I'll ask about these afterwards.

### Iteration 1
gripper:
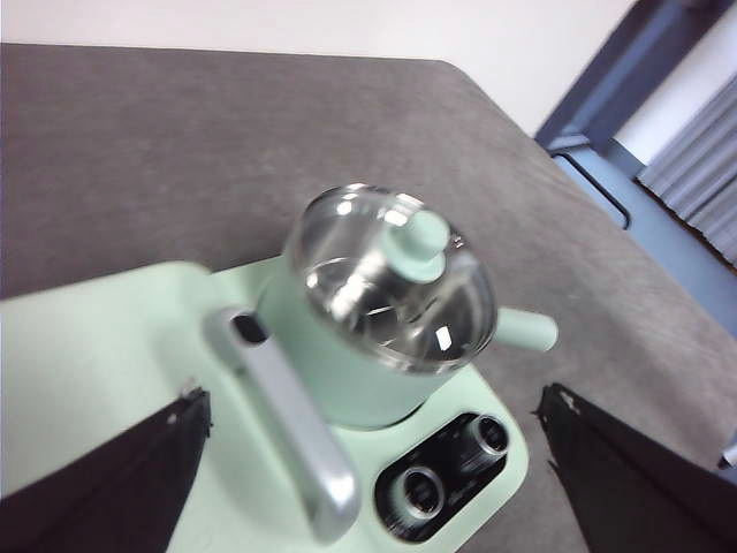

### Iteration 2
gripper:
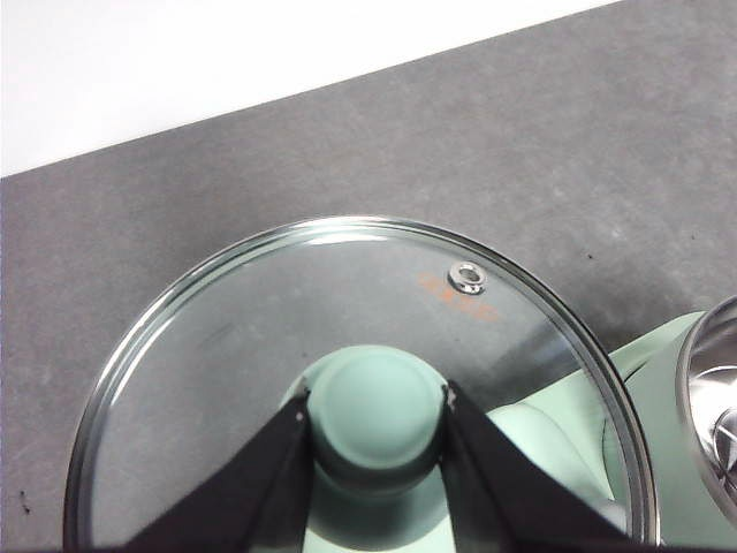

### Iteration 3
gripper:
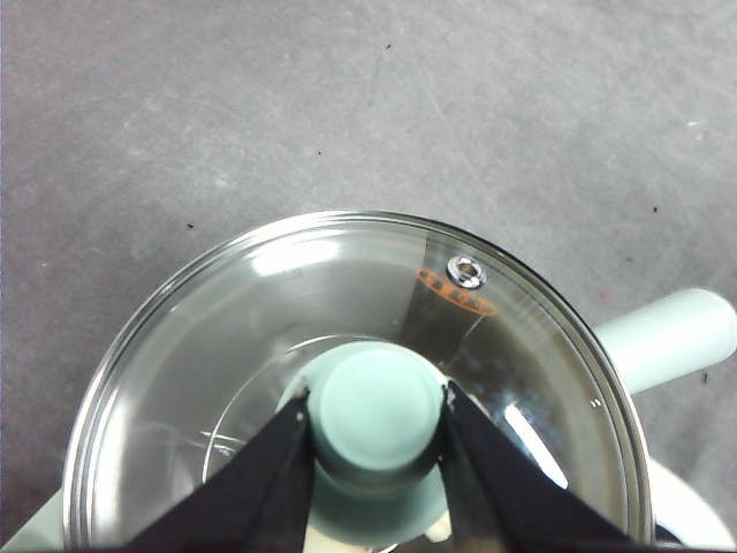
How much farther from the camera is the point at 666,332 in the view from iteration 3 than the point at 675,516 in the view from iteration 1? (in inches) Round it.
5 in
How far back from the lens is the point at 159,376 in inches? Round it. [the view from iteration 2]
6 in
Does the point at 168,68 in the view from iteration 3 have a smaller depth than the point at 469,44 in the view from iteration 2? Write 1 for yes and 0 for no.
1
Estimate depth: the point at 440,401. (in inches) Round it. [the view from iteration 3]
4 in
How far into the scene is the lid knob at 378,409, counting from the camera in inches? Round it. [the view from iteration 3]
4 in
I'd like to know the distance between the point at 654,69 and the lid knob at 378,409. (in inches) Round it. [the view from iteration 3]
18 in
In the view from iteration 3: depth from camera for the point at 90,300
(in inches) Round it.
12 in
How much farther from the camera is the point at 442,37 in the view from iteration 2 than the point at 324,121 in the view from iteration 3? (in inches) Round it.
7 in
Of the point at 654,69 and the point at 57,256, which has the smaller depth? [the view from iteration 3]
The point at 57,256
